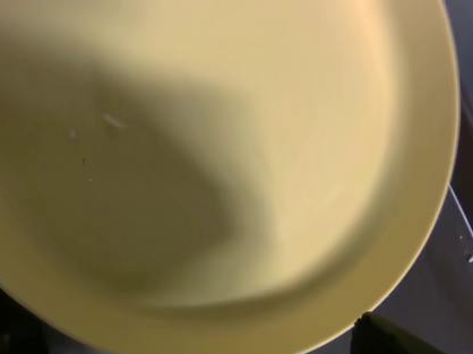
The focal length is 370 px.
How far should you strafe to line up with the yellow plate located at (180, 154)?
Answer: left 0.4 cm
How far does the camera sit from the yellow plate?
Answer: 12.6 cm
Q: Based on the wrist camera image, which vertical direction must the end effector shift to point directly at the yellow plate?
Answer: up
